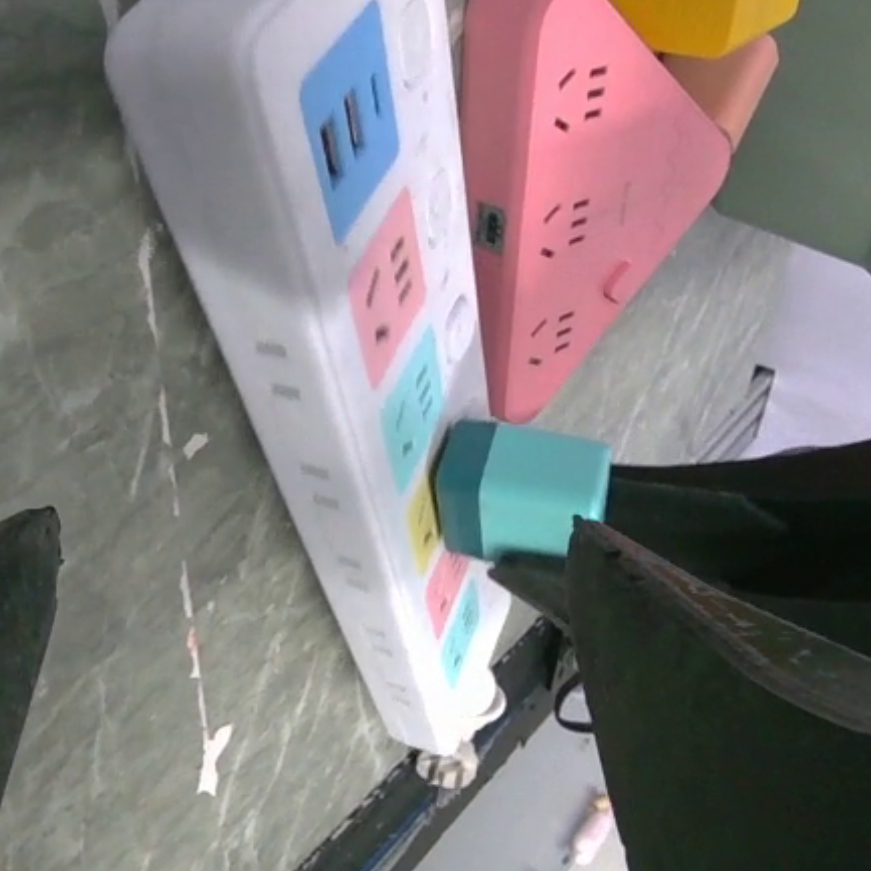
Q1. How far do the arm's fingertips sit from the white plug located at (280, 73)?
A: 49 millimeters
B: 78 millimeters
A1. B

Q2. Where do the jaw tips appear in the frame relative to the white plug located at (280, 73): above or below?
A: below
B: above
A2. A

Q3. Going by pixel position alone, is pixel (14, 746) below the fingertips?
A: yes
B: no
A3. A

